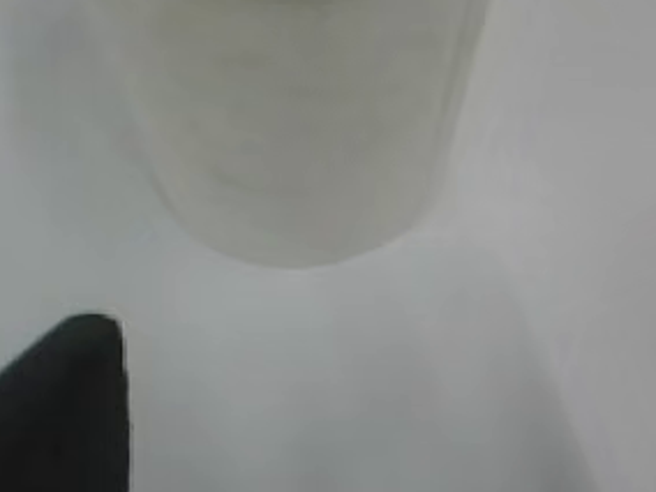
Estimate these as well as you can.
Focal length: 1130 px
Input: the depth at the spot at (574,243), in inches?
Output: approximately 7.5 inches
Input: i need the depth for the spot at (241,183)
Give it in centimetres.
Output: approximately 16.2 centimetres
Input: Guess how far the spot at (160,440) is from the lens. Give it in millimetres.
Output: approximately 175 millimetres
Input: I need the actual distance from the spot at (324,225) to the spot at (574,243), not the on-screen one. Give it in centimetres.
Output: approximately 4.5 centimetres
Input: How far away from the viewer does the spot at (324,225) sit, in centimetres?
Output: approximately 17.4 centimetres
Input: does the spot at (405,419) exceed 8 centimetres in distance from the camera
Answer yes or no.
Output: yes
